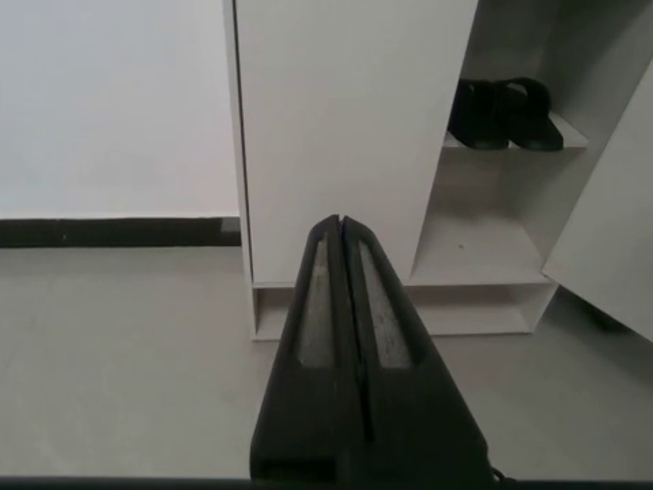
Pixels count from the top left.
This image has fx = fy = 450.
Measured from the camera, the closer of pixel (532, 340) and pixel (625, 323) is pixel (625, 323).
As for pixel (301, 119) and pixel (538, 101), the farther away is pixel (538, 101).
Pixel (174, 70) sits 0.77 metres from the camera.
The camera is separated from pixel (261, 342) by 0.83 metres.
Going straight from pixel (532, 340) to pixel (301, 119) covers 0.67 metres.
